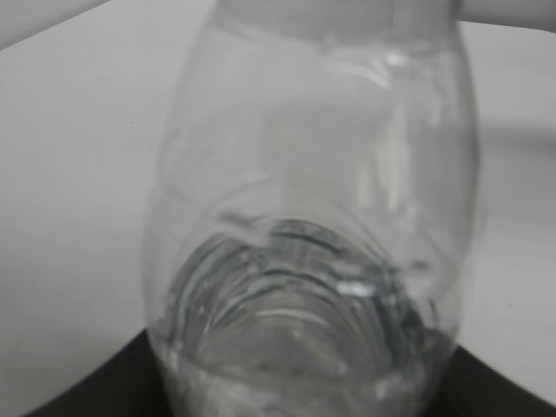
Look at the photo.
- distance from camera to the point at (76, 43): 458 mm
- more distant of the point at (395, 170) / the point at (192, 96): The point at (192, 96)
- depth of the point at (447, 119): 363 mm
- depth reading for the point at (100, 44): 461 mm
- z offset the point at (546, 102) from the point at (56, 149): 88 mm
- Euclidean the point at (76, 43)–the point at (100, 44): 24 mm
